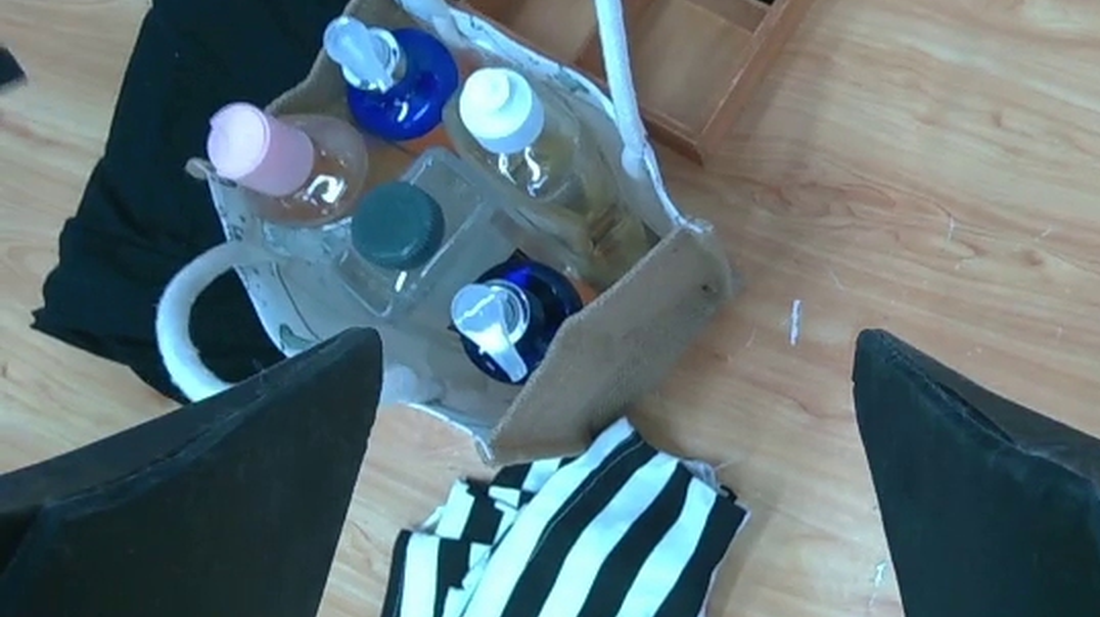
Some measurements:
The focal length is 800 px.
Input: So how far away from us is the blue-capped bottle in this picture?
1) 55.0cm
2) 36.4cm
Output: 2
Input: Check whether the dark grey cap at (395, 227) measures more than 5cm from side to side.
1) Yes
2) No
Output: 2
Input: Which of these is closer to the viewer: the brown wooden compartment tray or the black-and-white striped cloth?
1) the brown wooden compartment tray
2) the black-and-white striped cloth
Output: 2
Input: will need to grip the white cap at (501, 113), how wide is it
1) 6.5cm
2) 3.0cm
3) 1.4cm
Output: 2
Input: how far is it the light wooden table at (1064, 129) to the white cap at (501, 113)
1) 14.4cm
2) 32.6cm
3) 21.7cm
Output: 2
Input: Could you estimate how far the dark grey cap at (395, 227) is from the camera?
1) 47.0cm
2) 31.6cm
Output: 2
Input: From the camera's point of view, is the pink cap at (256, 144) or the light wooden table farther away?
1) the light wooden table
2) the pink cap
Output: 1
